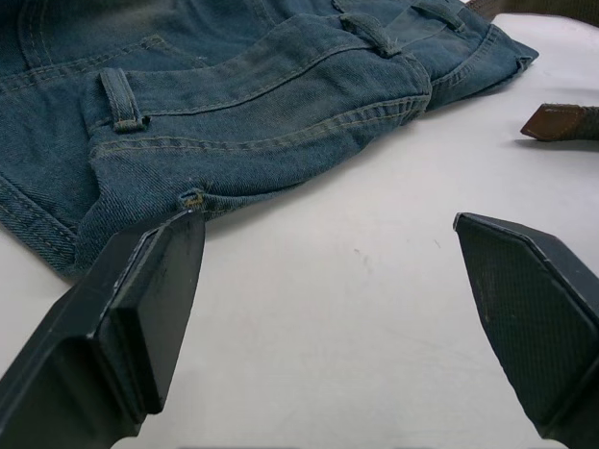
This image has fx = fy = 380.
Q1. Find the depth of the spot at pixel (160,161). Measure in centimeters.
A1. 17.7

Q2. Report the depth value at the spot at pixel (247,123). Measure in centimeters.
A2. 22.1

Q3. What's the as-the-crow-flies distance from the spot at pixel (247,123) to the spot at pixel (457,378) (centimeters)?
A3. 16.9

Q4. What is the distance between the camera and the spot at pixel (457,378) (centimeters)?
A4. 15.1

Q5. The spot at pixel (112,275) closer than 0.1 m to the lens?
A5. Yes.

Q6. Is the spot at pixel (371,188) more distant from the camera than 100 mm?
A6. Yes.

